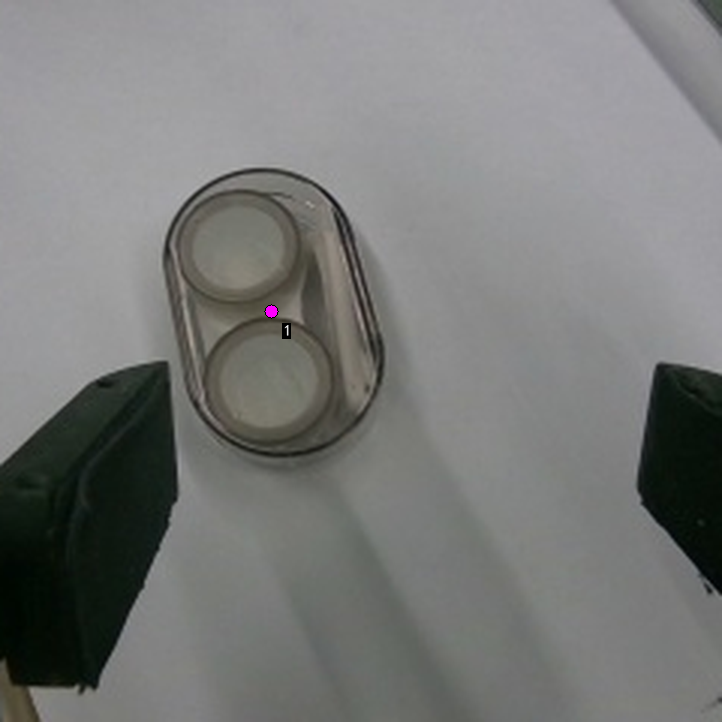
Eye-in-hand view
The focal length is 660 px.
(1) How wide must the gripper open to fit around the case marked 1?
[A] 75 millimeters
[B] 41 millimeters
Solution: B
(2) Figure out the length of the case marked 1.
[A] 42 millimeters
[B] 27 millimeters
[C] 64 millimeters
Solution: C
